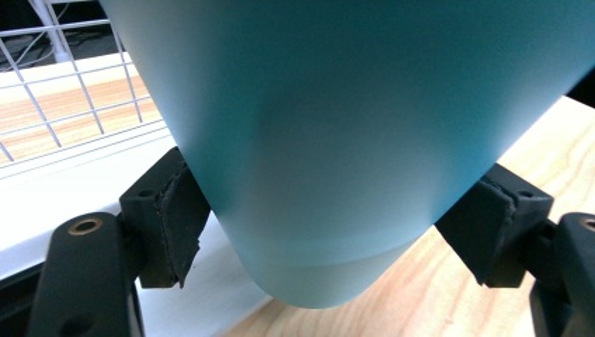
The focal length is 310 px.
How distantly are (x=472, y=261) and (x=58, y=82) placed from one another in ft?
1.082

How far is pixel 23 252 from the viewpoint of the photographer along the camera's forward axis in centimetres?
14.6

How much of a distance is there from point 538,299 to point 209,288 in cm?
12.7

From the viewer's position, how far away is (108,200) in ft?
0.564

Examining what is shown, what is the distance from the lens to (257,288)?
0.493 ft

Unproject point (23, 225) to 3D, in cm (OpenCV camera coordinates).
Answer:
(-14.1, 2.9, 15.5)

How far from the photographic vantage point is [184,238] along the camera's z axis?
0.082 metres

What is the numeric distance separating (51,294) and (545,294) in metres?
0.101

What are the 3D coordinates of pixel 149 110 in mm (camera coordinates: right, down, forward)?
(-120, -47, 245)

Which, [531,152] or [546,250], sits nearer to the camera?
[546,250]

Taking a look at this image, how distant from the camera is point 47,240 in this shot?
15.2cm

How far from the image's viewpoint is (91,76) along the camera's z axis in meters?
0.277

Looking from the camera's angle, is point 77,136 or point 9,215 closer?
point 9,215

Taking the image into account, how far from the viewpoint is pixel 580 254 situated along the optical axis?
0.195 feet

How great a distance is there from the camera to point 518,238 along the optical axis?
7.4 cm

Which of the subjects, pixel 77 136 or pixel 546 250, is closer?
pixel 546 250

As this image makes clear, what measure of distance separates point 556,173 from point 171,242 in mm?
312
